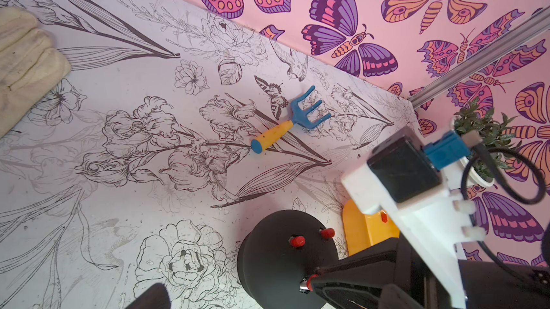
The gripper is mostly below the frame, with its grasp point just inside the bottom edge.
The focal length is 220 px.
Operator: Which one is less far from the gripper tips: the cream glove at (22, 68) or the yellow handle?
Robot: The yellow handle.
